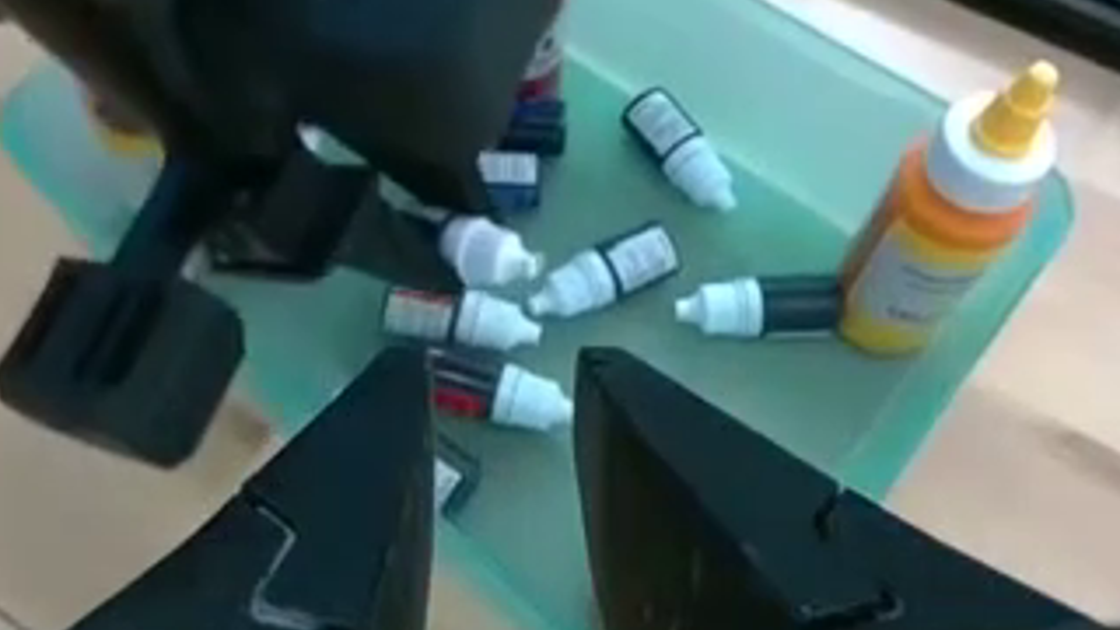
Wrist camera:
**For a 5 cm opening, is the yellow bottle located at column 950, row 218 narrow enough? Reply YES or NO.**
YES

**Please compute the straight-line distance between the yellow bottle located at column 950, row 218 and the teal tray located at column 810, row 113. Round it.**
12 cm

